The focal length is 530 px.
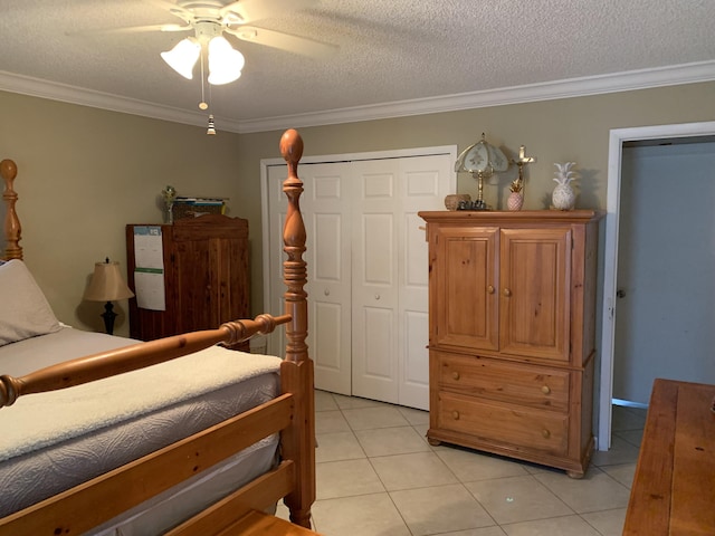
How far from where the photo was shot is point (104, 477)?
4.04 ft

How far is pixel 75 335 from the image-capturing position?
2584 mm

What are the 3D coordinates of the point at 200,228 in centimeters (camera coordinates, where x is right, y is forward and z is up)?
(-111, 372, 28)

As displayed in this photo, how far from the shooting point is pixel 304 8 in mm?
2021

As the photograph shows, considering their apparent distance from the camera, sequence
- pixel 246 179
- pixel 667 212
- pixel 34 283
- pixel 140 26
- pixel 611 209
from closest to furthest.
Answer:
pixel 140 26
pixel 34 283
pixel 611 209
pixel 667 212
pixel 246 179

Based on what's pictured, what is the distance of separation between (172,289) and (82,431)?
2396mm

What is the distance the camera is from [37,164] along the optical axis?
10.4 ft

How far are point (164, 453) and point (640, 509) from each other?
115 centimetres

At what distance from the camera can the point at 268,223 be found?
14.9ft

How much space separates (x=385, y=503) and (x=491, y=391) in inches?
36.3

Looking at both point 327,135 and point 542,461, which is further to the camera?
point 327,135

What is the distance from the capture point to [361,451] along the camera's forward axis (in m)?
3.32

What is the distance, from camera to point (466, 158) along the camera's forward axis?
3350mm

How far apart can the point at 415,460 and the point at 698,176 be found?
2.78m

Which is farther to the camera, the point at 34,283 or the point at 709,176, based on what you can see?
the point at 709,176

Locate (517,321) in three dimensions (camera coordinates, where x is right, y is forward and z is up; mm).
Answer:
(934, 3062, -309)

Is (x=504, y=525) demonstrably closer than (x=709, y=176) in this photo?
Yes

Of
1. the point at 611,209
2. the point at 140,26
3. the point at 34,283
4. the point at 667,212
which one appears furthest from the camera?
the point at 667,212

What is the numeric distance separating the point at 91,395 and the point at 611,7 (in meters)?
2.26

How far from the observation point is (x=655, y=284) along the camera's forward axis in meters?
3.91

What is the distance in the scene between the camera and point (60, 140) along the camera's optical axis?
328 centimetres

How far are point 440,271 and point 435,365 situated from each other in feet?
1.99

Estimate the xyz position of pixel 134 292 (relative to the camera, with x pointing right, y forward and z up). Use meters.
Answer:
(-1.57, 3.71, -0.17)
